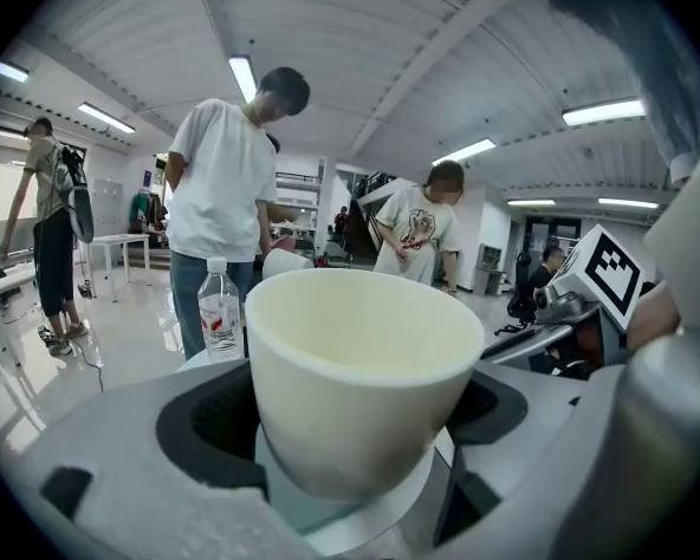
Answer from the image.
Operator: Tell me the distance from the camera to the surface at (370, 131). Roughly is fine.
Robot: 8 ft
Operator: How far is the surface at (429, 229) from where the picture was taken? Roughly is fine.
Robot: 4 ft
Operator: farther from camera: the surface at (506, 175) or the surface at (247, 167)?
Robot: the surface at (506, 175)
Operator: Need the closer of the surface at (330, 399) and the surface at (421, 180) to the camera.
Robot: the surface at (330, 399)
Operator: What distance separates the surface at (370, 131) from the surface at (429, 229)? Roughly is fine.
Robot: 8 ft
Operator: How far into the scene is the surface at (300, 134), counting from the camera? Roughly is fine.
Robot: 9 ft
